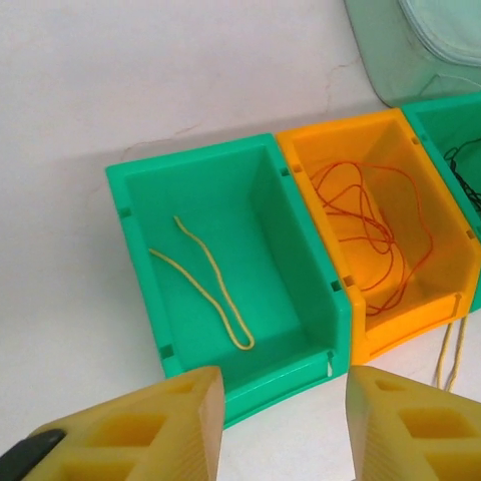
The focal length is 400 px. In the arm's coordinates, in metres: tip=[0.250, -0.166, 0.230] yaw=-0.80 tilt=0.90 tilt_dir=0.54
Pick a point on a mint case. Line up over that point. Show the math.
Mint case: pixel (478, 45)
Where the gripper would land: (204, 406)
Offset right in the picture ≈ 0.233 m
Offset up in the picture ≈ 0.319 m
Picture right, in the arm's axes = (cos(yaw), sin(yaw)) = (cos(-0.80), sin(-0.80)) = (0.697, -0.717)
Picture up, in the arm's axes = (-sin(yaw), cos(yaw)) = (0.717, 0.697)
Move = offset right × picture right + offset up × picture up = 0.233 × (0.697, -0.717) + 0.319 × (0.717, 0.697) = (0.391, 0.055) m
New position = tip + move = (0.250, -0.166) + (0.391, 0.055) = (0.641, -0.111) m
Distance to move = √(0.391² + 0.055²) = 0.395 m
Lined up before moving (within 0.02 m)? 0.395 ≥ 0.02, so no
